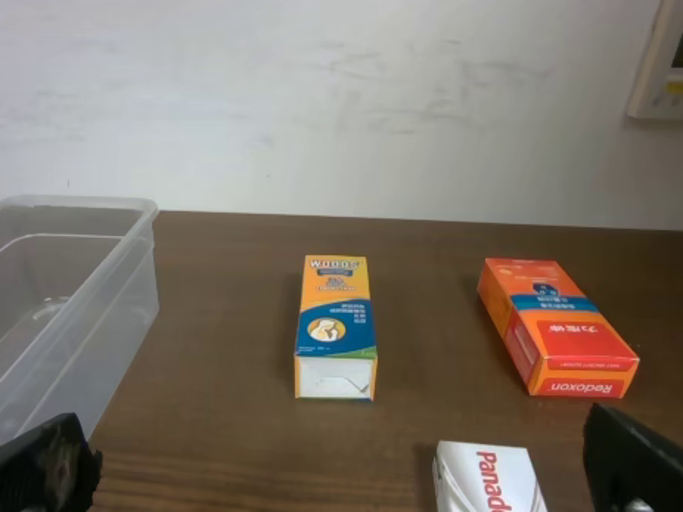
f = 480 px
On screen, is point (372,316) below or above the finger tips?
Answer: Above
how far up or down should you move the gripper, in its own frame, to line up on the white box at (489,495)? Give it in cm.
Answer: Down: 14.0 cm
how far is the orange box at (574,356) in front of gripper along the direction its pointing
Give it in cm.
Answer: 20.0 cm
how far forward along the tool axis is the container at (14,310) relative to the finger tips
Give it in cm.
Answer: 27.7 cm
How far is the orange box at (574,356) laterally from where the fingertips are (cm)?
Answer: Right: 17.6 cm
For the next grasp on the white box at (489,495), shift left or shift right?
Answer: Right
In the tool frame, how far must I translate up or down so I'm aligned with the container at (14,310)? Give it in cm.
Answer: Down: 13.2 cm
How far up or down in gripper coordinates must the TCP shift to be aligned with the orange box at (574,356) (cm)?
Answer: Down: 12.2 cm
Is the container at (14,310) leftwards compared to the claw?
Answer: Yes
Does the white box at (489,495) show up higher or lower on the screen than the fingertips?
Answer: Lower
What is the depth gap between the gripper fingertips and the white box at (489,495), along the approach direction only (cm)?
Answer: 10.3 cm
